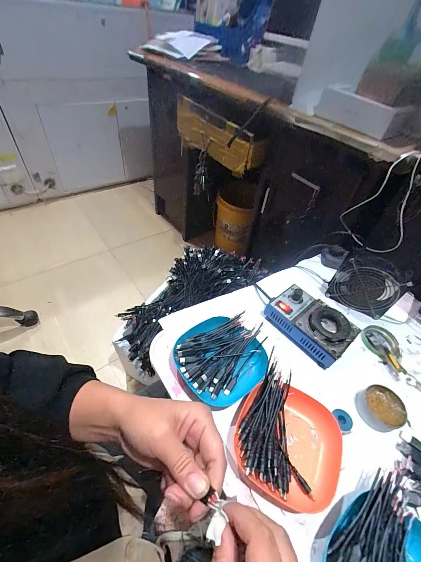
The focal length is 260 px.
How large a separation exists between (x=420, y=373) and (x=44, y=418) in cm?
57.2

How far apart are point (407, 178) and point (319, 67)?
0.327m

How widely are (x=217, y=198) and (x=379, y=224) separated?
803 millimetres

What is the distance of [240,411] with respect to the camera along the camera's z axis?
1.248ft

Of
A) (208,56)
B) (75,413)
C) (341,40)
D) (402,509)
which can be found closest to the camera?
(75,413)

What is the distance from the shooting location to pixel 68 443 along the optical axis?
29.0 centimetres

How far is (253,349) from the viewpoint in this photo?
443 mm

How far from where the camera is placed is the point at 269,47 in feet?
3.326

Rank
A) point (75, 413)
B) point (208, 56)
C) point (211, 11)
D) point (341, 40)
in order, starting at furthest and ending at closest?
1. point (211, 11)
2. point (208, 56)
3. point (341, 40)
4. point (75, 413)

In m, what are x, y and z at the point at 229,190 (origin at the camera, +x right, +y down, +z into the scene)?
(0.086, -0.401, 1.160)

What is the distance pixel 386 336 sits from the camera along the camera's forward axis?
20.47 inches

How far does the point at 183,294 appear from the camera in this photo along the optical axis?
0.888 metres

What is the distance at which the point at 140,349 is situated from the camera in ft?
2.492

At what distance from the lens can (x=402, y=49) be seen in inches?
19.76

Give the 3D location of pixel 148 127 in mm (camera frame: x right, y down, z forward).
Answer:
(-350, -860, 1457)

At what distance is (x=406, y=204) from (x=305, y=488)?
0.566 metres

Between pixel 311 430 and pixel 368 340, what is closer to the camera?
pixel 311 430

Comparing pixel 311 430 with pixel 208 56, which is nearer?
pixel 311 430

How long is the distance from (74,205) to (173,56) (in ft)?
2.915

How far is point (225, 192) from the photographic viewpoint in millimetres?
1181

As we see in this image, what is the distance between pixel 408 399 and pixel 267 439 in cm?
27.8

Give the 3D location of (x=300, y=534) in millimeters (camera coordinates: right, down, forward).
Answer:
(107, 303, 311)

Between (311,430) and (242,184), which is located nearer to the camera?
(311,430)
